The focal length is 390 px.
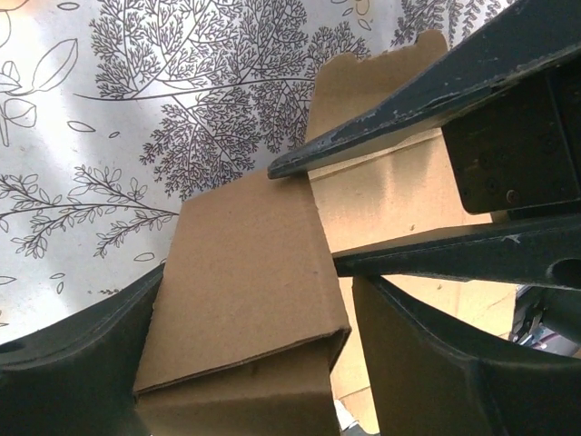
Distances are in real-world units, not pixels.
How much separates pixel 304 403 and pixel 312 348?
0.013 m

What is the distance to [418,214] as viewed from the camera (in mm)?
216

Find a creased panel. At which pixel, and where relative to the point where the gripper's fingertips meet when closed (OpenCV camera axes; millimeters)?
(251,291), offset (-2, -1, -45)

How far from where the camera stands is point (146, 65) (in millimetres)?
138

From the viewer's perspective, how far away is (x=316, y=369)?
3.41 inches

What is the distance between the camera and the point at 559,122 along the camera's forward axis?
11.7 centimetres

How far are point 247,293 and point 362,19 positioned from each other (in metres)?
0.148

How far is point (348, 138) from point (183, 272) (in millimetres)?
66

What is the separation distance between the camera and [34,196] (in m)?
0.132

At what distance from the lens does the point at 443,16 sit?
0.715ft

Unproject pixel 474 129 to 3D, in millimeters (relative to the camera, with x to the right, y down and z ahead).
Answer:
(66, -32, 144)

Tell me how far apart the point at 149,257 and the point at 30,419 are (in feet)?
0.371

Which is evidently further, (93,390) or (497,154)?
(497,154)

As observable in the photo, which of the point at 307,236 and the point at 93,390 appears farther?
the point at 307,236

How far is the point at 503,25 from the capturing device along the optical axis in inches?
3.95

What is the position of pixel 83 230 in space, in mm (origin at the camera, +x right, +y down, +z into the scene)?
(-80, 5, 146)

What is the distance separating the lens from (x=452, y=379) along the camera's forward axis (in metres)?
0.069

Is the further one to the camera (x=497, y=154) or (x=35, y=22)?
(x=497, y=154)
